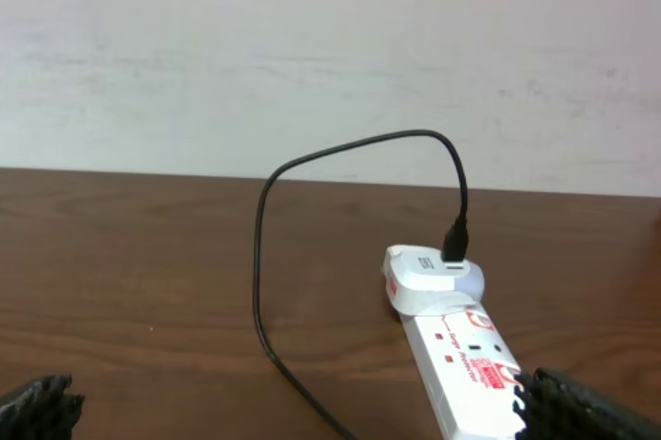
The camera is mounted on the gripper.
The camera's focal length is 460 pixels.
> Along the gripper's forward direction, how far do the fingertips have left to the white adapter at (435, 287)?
Close to 8.8 inches.
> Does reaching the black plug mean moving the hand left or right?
Going by the photo, right.
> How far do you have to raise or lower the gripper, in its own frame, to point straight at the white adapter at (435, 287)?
You'd move 3.7 inches down.
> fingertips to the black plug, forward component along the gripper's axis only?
About 9.9 inches, forward only.
